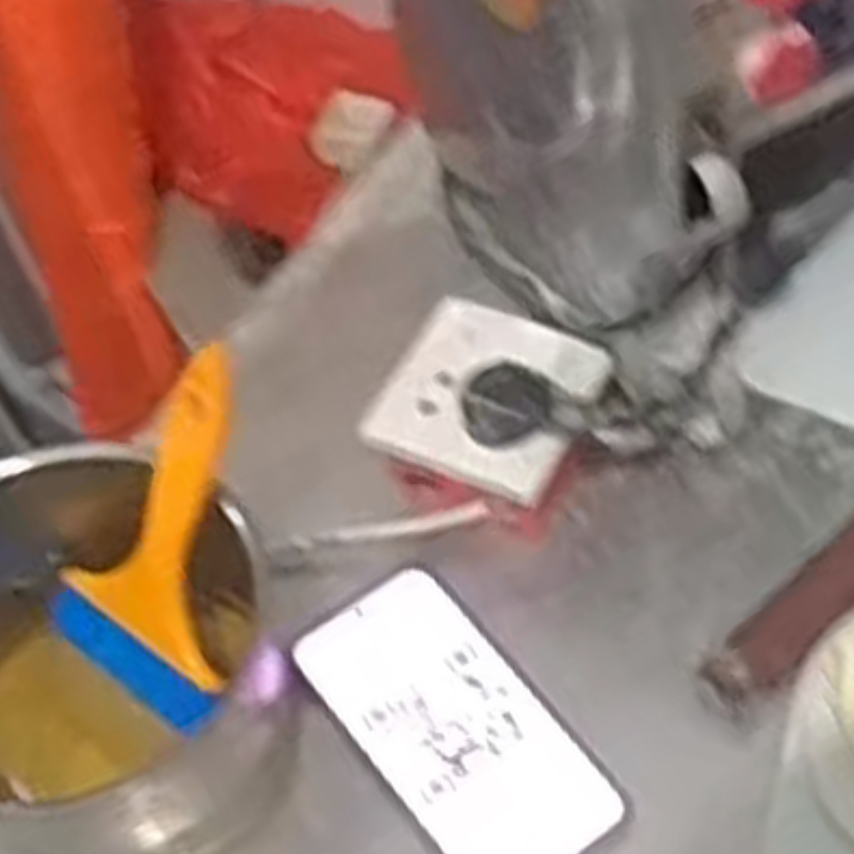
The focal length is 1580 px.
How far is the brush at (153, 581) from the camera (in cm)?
62.5
